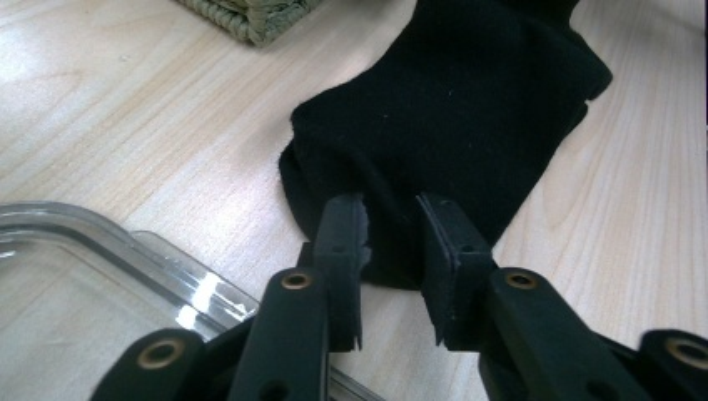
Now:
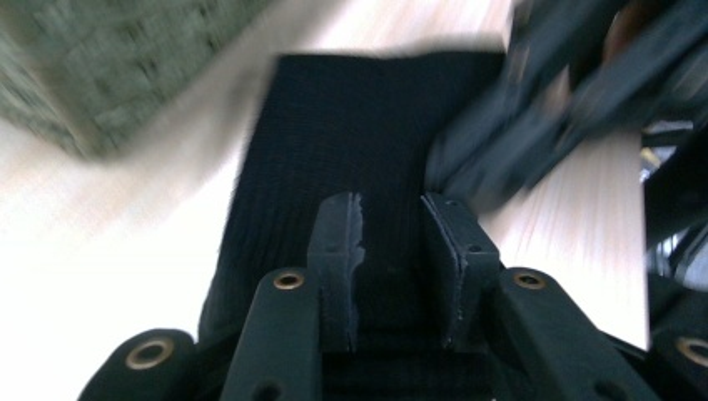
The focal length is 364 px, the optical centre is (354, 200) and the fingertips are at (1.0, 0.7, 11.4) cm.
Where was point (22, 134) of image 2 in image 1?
[205, 25]
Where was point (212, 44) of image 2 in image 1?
out of view
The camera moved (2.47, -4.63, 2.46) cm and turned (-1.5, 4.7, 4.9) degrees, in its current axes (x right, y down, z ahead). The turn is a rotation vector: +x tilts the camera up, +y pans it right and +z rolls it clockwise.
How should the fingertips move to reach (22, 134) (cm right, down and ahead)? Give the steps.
Match in image 1: (205, 25)
Lens distortion: small
With the camera's turn undone = (205, 25) rotated by (1.5, -4.7, -4.9) degrees = (151, 21)
Disparity in x = 151 - 22 = 129 px
Pixels from centre = 151 - 354 = -203 px
Depth = (focal length * move right - pixels from centre * move ahead) / disparity = (364 * 2.47 - (-203) * 2.46) / 129 = (899.08 - (-499.38)) / 129 = 1398.46 / 129 = 10.8 cm
Right of the camera: about -10.0 cm
Down from the camera: about -2.0 cm
From the fingertips = (right, down, depth) - fingertips = (-10.0, -2.0, 10.8) - (1.0, 0.7, 11.4) = (-11.0, -2.7, -0.6) cm
Is that point where the fingertips would close? no
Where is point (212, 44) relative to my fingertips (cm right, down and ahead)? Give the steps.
Match in image 1: out of view, so can't triangulate
Estimated depth: about 13.3 cm
Right of the camera = (x - centre x) * depth / focal length = (212 - 354) * 13.3 / 364 = -5.2 cm
Down from the camera = (y - centre y) * depth / focal length = (44 - 200) * 13.3 / 364 = -5.7 cm
From the fingertips = (right, down, depth) - fingertips = (-5.2, -5.7, 13.3) - (1.0, 0.7, 11.4) = (-6.2, -6.4, 1.9) cm
Is that point where the fingertips would close? no
